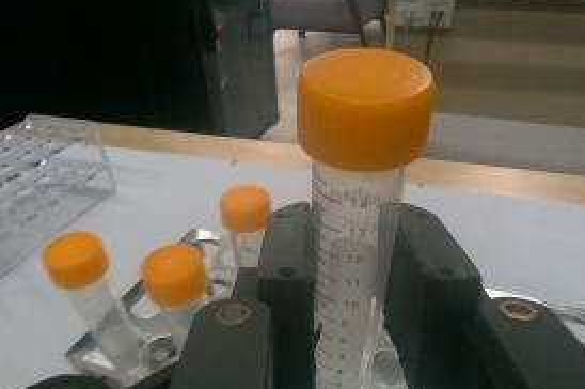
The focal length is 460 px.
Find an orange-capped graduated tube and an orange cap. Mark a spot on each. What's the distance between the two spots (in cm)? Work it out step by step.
Orange-capped graduated tube: pixel (75, 259), depth ≈ 16.3 cm
Orange cap: pixel (174, 270), depth ≈ 15.0 cm
Offset across the image ≈ 3.9 cm
Depth offset = 16.3 − 15.0 = 1.3 cm
Distance = √(offset across the image² + depth offset²) = √(3.9² + 1.3²) = 4.1 cm
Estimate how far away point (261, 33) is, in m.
1.900
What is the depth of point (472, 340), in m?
0.078
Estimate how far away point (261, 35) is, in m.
1.906
